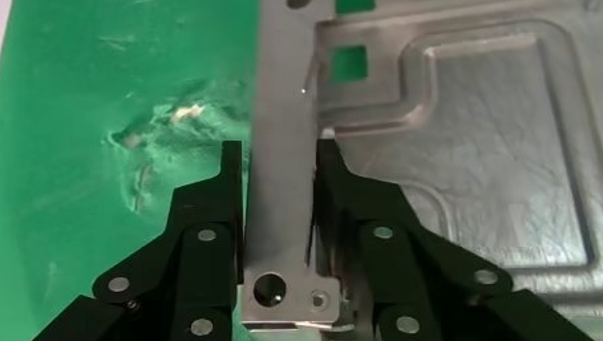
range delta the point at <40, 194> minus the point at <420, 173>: 46 mm.
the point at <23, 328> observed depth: 221 mm.
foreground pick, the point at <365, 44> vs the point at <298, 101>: The point at <298, 101>.
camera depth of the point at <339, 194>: 138 mm.
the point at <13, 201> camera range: 240 mm.
